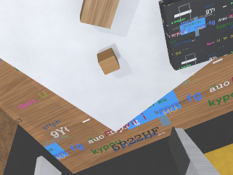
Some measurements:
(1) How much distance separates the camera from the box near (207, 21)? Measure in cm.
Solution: 30.8
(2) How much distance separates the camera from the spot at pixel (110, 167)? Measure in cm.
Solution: 209.1
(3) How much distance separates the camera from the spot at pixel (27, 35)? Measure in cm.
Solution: 30.2
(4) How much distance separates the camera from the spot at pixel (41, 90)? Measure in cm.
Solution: 36.6
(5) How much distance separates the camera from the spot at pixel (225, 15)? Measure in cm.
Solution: 30.7
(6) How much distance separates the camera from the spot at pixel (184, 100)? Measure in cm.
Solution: 42.7
